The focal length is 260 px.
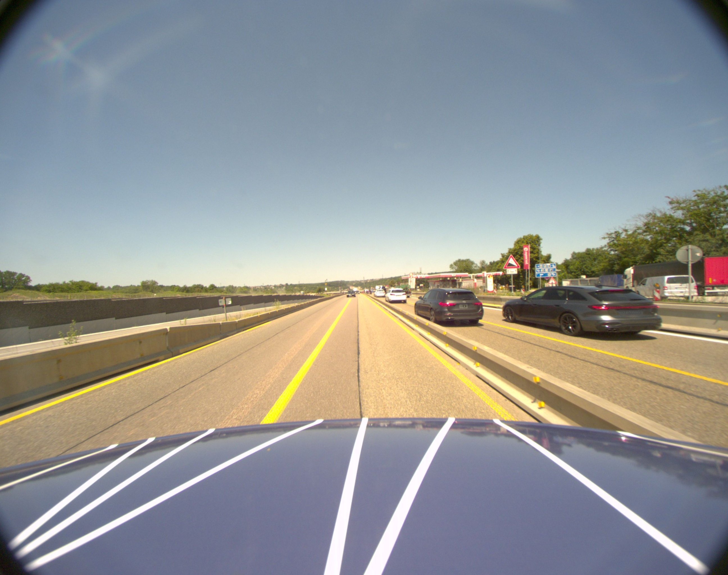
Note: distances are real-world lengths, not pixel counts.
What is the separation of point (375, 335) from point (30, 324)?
144 ft

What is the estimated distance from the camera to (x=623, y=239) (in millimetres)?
42358

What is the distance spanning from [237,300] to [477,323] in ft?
265

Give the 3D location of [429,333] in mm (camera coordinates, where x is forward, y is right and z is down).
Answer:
(7152, 1806, 1202)

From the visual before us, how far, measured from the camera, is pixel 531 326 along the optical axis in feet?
31.7

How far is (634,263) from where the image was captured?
45.0 m

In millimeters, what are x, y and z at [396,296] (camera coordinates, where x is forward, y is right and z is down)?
(24016, 2896, 539)

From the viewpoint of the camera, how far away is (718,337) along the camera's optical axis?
6.32m

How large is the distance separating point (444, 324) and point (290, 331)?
20.3 feet

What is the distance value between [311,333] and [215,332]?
130 inches

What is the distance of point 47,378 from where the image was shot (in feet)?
14.1

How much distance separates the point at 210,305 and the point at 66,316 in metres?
31.1

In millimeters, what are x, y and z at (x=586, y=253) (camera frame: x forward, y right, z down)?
(68914, 59488, -9945)

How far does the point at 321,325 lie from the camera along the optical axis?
11819 millimetres

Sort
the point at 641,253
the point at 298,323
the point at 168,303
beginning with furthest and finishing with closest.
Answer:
the point at 168,303 > the point at 641,253 > the point at 298,323

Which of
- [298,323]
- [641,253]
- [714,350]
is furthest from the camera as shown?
[641,253]

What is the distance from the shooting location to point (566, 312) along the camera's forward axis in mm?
7379

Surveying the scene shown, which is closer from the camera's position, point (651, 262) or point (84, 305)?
point (84, 305)

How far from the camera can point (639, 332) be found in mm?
5931

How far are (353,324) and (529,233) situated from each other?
49.2m

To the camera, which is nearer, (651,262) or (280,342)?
(280,342)

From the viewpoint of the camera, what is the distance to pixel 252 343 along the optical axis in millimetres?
8640
